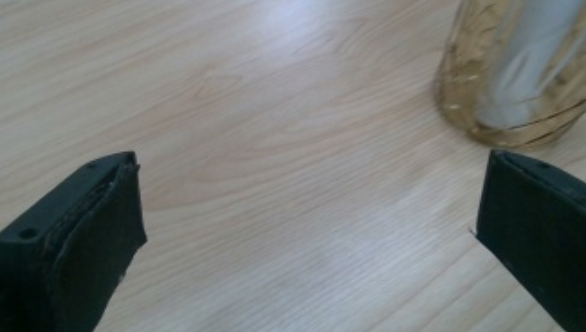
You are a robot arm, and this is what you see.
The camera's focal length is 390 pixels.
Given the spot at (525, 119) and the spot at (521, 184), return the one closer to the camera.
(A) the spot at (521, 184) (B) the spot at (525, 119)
A
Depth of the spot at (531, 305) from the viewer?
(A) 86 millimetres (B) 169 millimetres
B
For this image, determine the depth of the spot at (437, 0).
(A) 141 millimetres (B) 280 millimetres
B
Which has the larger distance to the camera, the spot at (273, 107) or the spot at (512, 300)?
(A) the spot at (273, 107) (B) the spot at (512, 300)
A
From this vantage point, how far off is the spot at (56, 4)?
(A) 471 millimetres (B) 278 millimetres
B
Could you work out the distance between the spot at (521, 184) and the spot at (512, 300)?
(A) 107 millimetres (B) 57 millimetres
A
